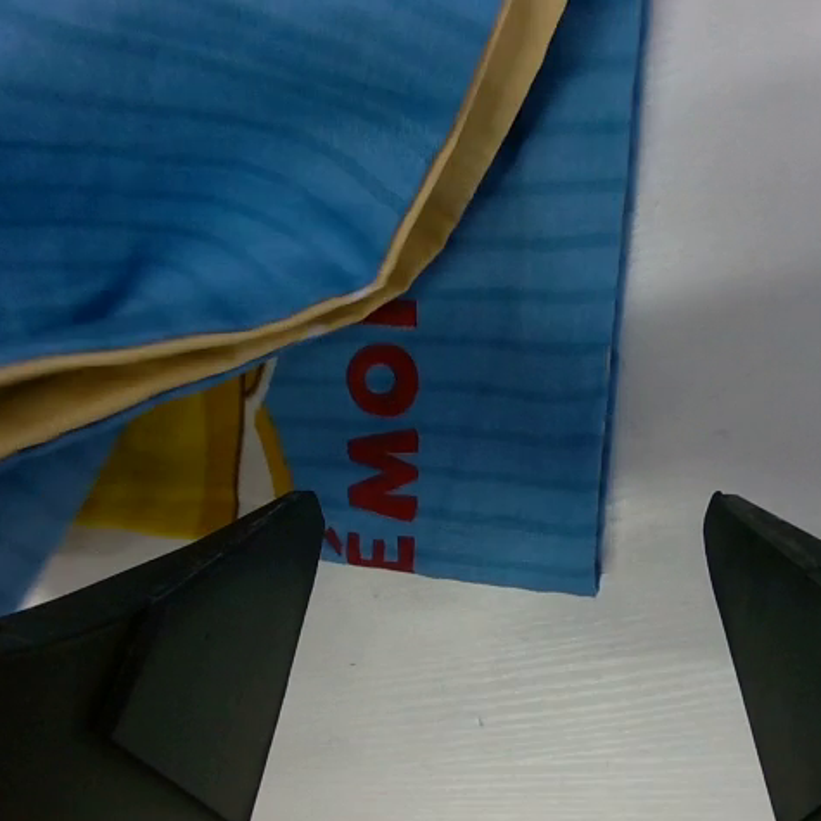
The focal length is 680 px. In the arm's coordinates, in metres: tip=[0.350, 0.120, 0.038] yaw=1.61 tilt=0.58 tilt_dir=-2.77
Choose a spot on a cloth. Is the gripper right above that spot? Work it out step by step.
Cloth: at (244, 211)
Going straight down, the gripper lands at: (531, 465)
Error right in the image ≈ -0.066 m
Error up in the image ≈ 0.063 m
Image right, in the arm's axes = (cos(yaw), sin(yaw)) = (cos(1.61), sin(1.61)) = (-0.039, 0.999)
Image up, in the arm's axes = (-sin(yaw), cos(yaw)) = (-0.999, -0.039)
Move = error right · image right + error up · image up = -0.066 · (-0.039, 0.999) + 0.063 · (-0.999, -0.039) = (-0.060, -0.068) m
New position = tip + move = (0.350, 0.120) + (-0.060, -0.068) = (0.290, 0.052) m
Length of the move = √((-0.060)² + (-0.068)²) = 0.091 m
Lined up (within 0.02 m)? 0.091 ≥ 0.02, so no
